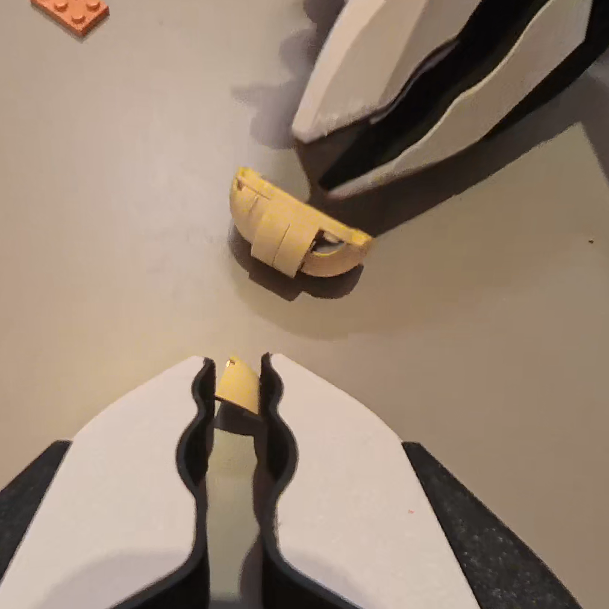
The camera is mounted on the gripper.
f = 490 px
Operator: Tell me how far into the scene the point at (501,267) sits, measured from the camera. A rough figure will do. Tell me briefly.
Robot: Estimated at 19 cm.
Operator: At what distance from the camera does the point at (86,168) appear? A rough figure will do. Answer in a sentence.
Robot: That's 17 cm.
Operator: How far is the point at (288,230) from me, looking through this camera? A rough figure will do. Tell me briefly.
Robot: Looks like 15 cm.
